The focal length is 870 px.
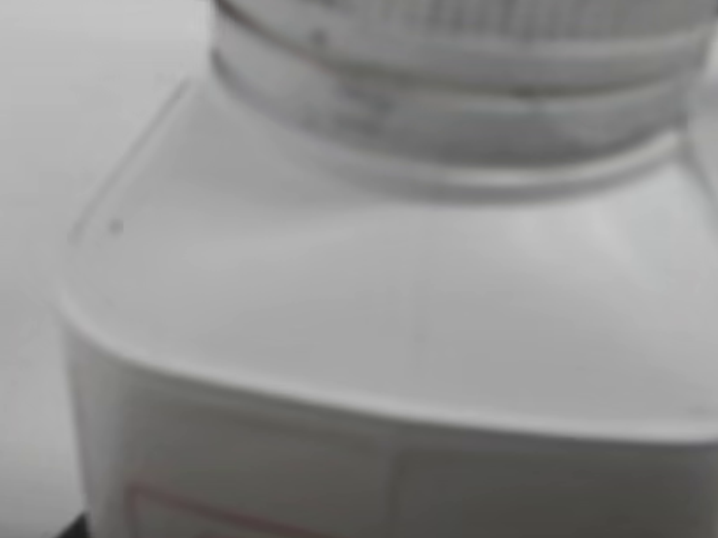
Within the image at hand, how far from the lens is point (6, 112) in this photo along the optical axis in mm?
285

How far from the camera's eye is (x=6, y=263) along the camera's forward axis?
0.214 metres

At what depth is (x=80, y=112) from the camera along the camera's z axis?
0.951 feet

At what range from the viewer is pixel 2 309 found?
0.199 m

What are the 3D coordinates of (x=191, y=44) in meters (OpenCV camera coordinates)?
(-0.068, -0.091, 0.353)

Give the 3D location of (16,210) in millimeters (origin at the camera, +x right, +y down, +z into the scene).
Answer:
(-93, -16, 235)

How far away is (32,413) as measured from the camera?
171 mm

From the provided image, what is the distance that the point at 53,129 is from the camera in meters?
0.277

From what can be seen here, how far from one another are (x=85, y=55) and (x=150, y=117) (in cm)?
6.2

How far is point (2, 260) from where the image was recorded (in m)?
0.215

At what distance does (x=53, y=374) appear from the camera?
182mm

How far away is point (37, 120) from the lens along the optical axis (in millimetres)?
282

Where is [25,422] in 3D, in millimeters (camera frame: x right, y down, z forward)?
(-65, 30, 169)
